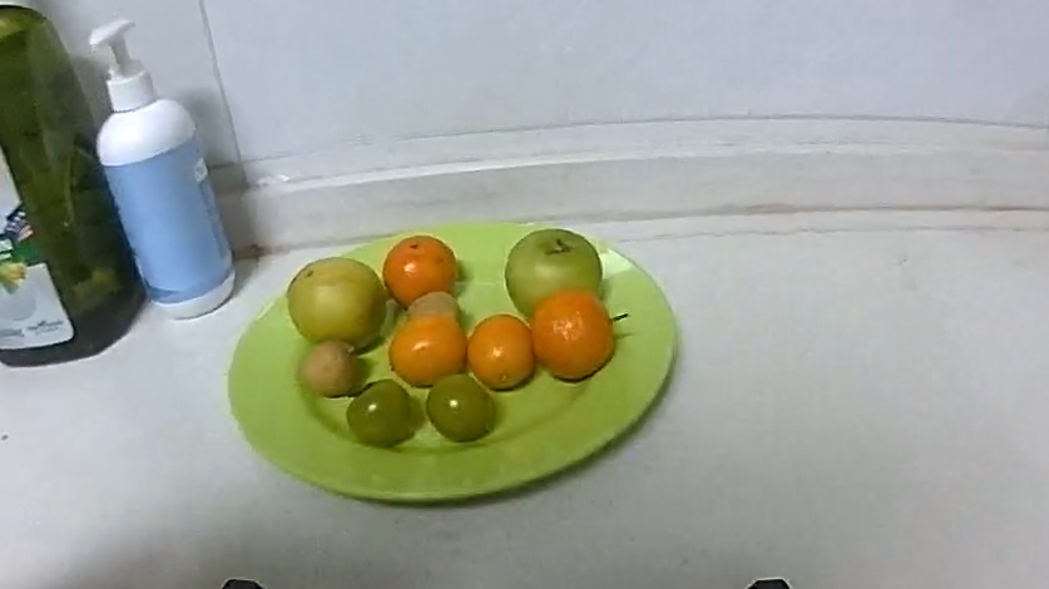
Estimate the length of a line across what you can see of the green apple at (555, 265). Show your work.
Physical size ≈ 4.8 cm
Opposite edges: (504, 279), (598, 254)
Apparent size = √((598 − 504)² + (279 − 254)²) = 97 px
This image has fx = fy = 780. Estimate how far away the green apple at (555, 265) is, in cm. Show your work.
Depth = focal length × physical size ÷ apparent size = 780 × 4.8 ÷ 97 = 38.6 cm
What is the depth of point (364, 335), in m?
0.383
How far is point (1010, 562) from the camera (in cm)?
25.8
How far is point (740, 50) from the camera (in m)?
0.439
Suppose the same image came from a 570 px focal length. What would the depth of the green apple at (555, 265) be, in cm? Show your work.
Depth = focal length × physical size ÷ apparent size = 570 × 4.8 ÷ 97 = 28.2 cm
